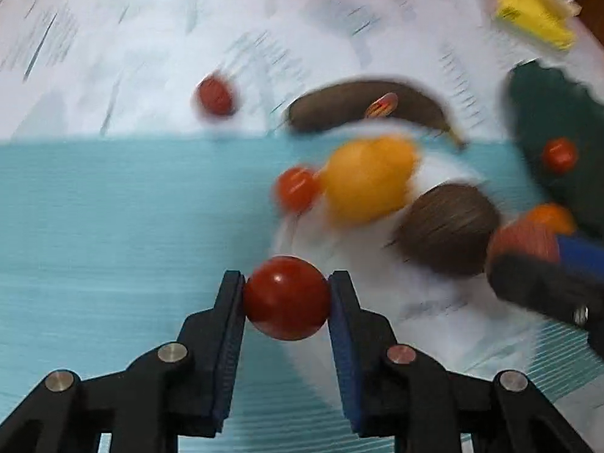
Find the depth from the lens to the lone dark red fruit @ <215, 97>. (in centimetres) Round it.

26

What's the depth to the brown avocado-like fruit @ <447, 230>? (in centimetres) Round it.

19

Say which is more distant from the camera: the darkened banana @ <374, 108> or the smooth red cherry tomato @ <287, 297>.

darkened banana

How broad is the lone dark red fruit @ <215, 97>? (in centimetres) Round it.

3

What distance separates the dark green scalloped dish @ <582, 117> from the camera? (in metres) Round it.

0.34

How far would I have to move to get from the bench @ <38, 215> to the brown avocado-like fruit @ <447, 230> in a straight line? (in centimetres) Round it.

25

